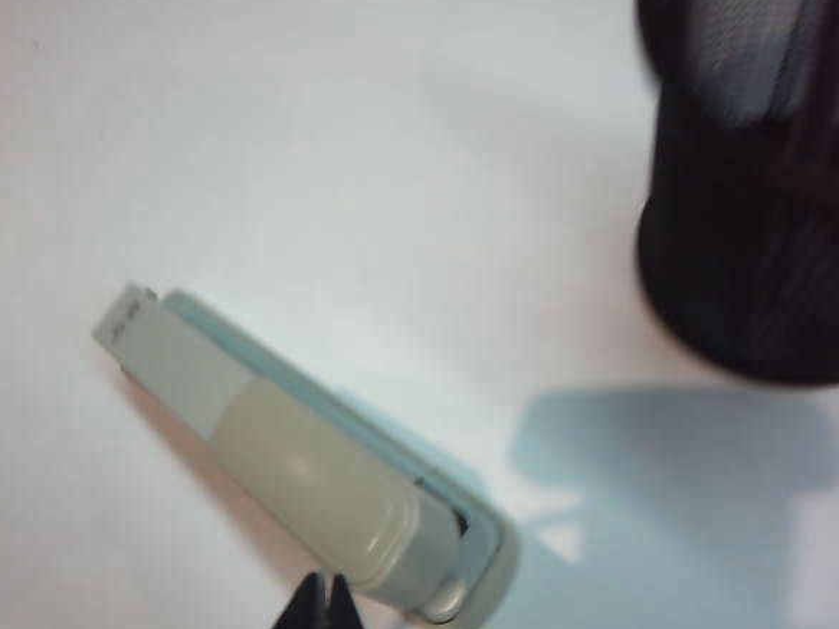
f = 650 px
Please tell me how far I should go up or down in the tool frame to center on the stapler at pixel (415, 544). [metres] 0.038 metres down
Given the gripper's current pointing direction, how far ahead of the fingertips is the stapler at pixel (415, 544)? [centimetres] 4.1 centimetres
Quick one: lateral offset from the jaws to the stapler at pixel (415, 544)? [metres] 0.015 metres right
